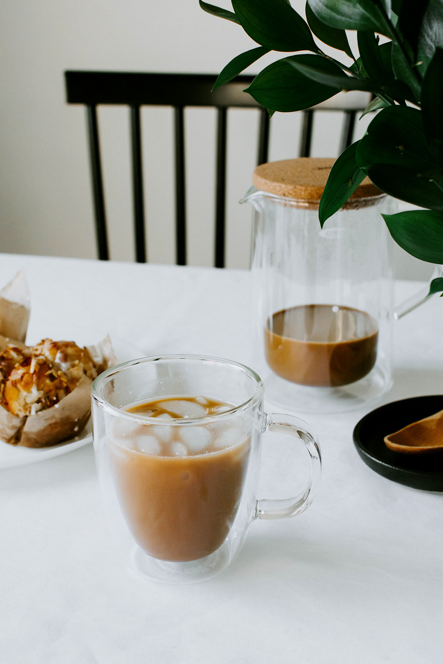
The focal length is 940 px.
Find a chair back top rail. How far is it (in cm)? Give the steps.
Position in the image: (171, 92)
Edge pixels: (67, 83), (367, 102)
Span in the image = √((367 - 67)² + (102 - 83)²) = 301 px
Real span ≈ 36.6 cm
Distance = focal length × real span / span in the image = 940 × 36.6 / 301 = 114.3 cm
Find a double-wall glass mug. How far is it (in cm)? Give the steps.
Position in the image: (187, 461)
Edge pixels: (177, 355), (197, 580)
Span in the image = √((197 - 177)² + (580 - 355)²) = 226 px
Real span ≈ 13.0 cm
Distance = focal length × real span / span in the image = 940 × 13.0 / 226 = 54.1 cm
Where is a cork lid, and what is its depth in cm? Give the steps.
Position in the image: (303, 179)
Edge pixels: (254, 174), (381, 191)
Span in the image = √((381 - 254)² + (191 - 174)²) = 128 px
Real span ≈ 9.4 cm
Distance = focal length × real span / span in the image = 940 × 9.4 / 128 = 69.0 cm
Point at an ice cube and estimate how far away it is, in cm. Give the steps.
Position in the image: (183, 408)
Edge pixels: (158, 404), (206, 411)
Span in the image = √((206 - 158)² + (411 - 404)²) = 49 px
Real span ≈ 2.8 cm
Distance = focal length × real span / span in the image = 940 × 2.8 / 49 = 53.7 cm
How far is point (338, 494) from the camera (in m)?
0.608
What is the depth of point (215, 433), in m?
0.521
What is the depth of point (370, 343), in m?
0.728
